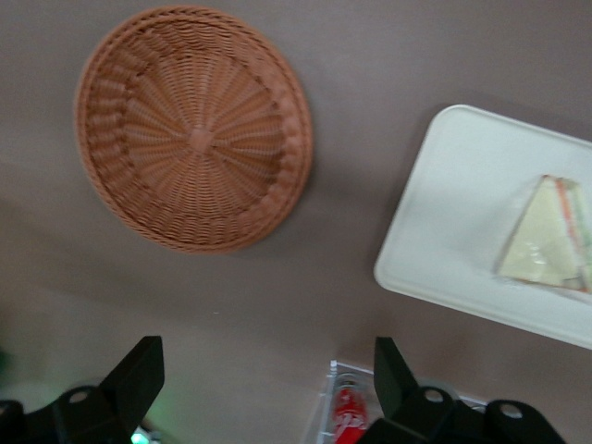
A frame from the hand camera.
Is the target, the tray at (443, 232), left or right of where the fingers are?
right
In the image, to point at the reddish-brown wicker basket at (194, 129), up or down for the end effector?
up
Which way should the end effector shift to line up with the reddish-brown wicker basket at (194, 129), left or right?
left
Camera distance of the tray at (443, 232)? A rough figure will do.
around 50 centimetres
how far in front of the tool tip is the reddish-brown wicker basket at (194, 129), along the approach
A rough figure will do.
around 34 centimetres
